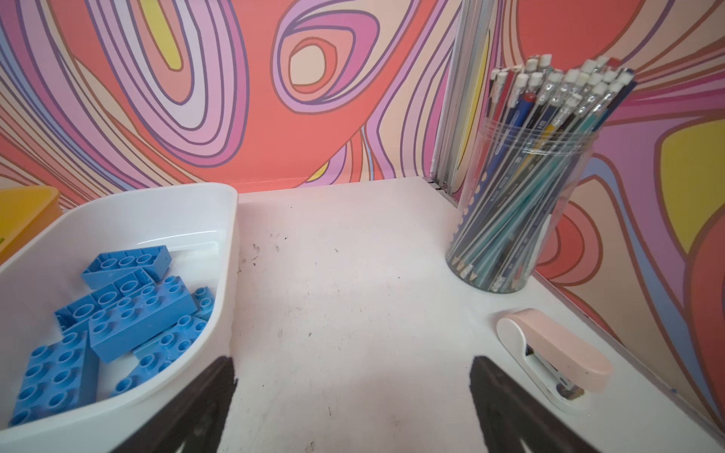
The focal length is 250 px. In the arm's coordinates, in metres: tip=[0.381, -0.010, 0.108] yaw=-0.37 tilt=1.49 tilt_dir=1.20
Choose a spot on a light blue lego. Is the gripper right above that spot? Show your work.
Light blue lego: pixel (122, 326)
Going straight down, the gripper lands: below the picture
Gap right in the picture: about -0.166 m
Gap up in the picture: about 0.073 m
Picture right, in the arm's axes = (cos(yaw), sin(yaw)) = (cos(-0.37), sin(-0.37)) = (0.932, -0.362)
Picture up, in the arm's axes = (-sin(yaw), cos(yaw)) = (0.362, 0.932)
Move = gap right * picture right + gap up * picture up = -0.166 * (0.932, -0.362) + 0.073 * (0.362, 0.932) = (-0.128, 0.128) m
Goal = tip + move = (0.381, -0.010) + (-0.128, 0.128) = (0.253, 0.118) m
Length of the move = sqrt((-0.128)^2 + 0.128^2) = 0.181 m
Lined up (within 0.02 m)? 0.181 >= 0.02, so no
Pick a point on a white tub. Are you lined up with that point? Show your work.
White tub: pixel (182, 218)
Going straight down, the gripper lands: below the picture
Gap right in the picture: about -0.200 m
Gap up in the picture: about 0.224 m
Picture right, in the arm's axes = (cos(yaw), sin(yaw)) = (cos(-0.37), sin(-0.37)) = (0.932, -0.362)
Picture up, in the arm's axes = (-sin(yaw), cos(yaw)) = (0.362, 0.932)
Move = gap right * picture right + gap up * picture up = -0.200 * (0.932, -0.362) + 0.224 * (0.362, 0.932) = (-0.105, 0.281) m
Goal = tip + move = (0.381, -0.010) + (-0.105, 0.281) = (0.276, 0.271) m
Length of the move = sqrt((-0.105)^2 + 0.281^2) = 0.300 m
Lined up (within 0.02 m)? 0.300 >= 0.02, so no
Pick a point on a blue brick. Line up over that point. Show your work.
Blue brick: pixel (111, 265)
Going straight down, the gripper lands: below the picture
Gap right in the picture: about -0.230 m
Gap up in the picture: about 0.146 m
Picture right, in the arm's axes = (cos(yaw), sin(yaw)) = (cos(-0.37), sin(-0.37)) = (0.932, -0.362)
Picture up, in the arm's axes = (-sin(yaw), cos(yaw)) = (0.362, 0.932)
Move = gap right * picture right + gap up * picture up = -0.230 * (0.932, -0.362) + 0.146 * (0.362, 0.932) = (-0.162, 0.219) m
Goal = tip + move = (0.381, -0.010) + (-0.162, 0.219) = (0.219, 0.209) m
Length of the move = sqrt((-0.162)^2 + 0.219^2) = 0.272 m
Lined up before the move (within 0.02 m)? 0.272 >= 0.02, so no
